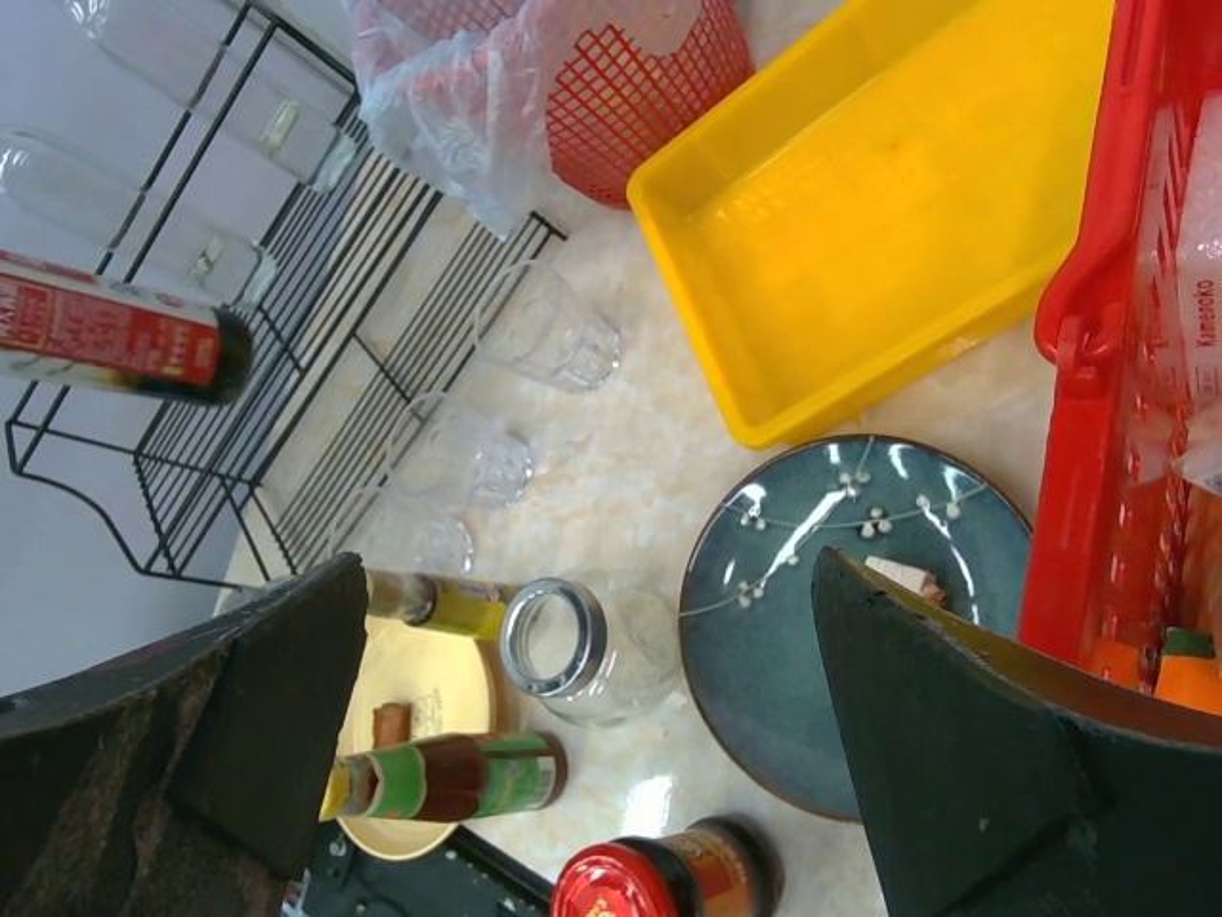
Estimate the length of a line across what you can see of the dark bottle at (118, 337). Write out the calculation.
Actual size ≈ 6.1 cm
Edge pixels: (106, 388), (131, 287)
Size in pixels = sqrt((131 - 106)^2 + (388 - 287)^2) = 104 px
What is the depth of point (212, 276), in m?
0.64
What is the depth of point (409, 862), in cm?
58.1
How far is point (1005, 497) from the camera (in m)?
0.39
